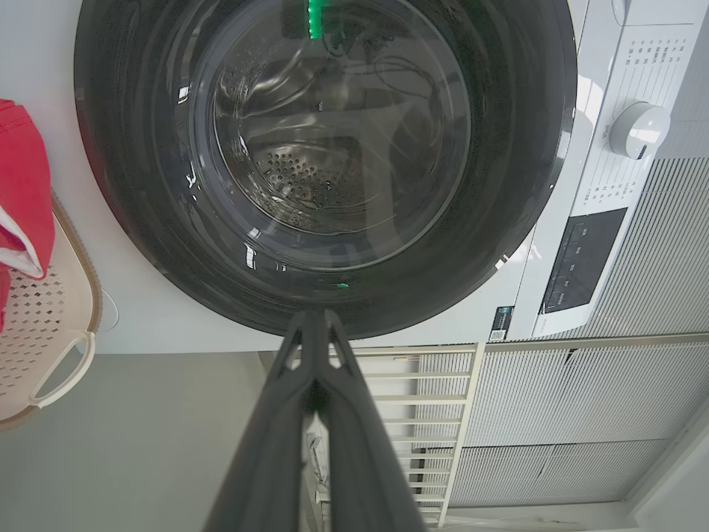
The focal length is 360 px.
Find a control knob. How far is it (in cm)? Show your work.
Location: (640, 129)
Opposite edges: (630, 158), (646, 103)
Size in the image = sqrt((646 - 630)^2 + (158 - 103)^2) = 57 px
Actual size ≈ 5.2 cm
Depth = focal length * actual size / size in the image = 360 * 5.2 / 57 = 32.8 cm
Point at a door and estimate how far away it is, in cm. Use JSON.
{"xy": [148, 185], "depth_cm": 39.5}
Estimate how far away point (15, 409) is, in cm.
38.5
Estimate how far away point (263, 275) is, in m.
0.493
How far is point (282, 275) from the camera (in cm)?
49.5
